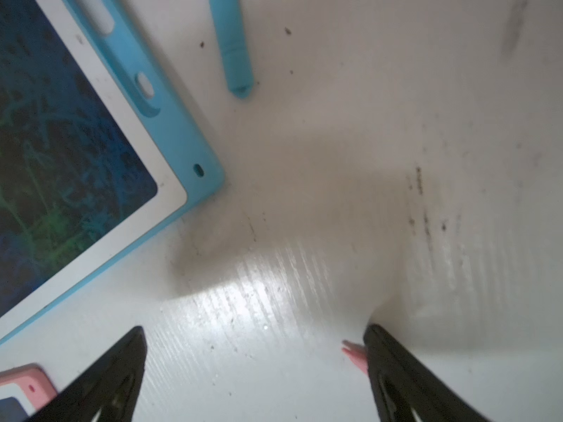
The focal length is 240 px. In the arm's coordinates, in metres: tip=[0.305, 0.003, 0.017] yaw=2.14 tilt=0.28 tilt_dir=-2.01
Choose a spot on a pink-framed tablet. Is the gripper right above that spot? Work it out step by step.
Pink-framed tablet: at (5, 397)
Spot straight below the gripper: (254, 328)
Offset right in the picture ≈ -0.156 m
Offset up in the picture ≈ -0.069 m
Picture right, in the arm's axes = (cos(yaw), sin(yaw)) = (cos(2.14), sin(2.14)) = (-0.539, 0.842)
Picture up, in the arm's axes = (-sin(yaw), cos(yaw)) = (-0.842, -0.539)
Move = offset right × picture right + offset up × picture up = -0.156 × (-0.539, 0.842) + (-0.069) × (-0.842, -0.539) = (0.142, -0.094) m
New position = tip + move = (0.305, 0.003) + (0.142, -0.094) = (0.447, -0.091) m
Length of the move = √(0.142² + (-0.094)²) = 0.170 m
Lined up (within 0.02 m)? 0.170 ≥ 0.02, so no
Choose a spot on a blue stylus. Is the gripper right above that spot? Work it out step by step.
Blue stylus: at (237, 69)
Spot straight below the gripper: (254, 328)
Offset right in the picture ≈ -0.006 m
Offset up in the picture ≈ 0.095 m
Picture right, in the arm's axes = (cos(yaw), sin(yaw)) = (cos(2.14), sin(2.14)) = (-0.539, 0.842)
Picture up, in the arm's axes = (-sin(yaw), cos(yaw)) = (-0.842, -0.539)
Move = offset right × picture right + offset up × picture up = -0.006 × (-0.539, 0.842) + 0.095 × (-0.842, -0.539) = (-0.077, -0.056) m
New position = tip + move = (0.305, 0.003) + (-0.077, -0.056) = (0.228, -0.053) m
Length of the move = √((-0.077)² + (-0.056)²) = 0.095 m
Lined up (within 0.02 m)? 0.095 ≥ 0.02, so no
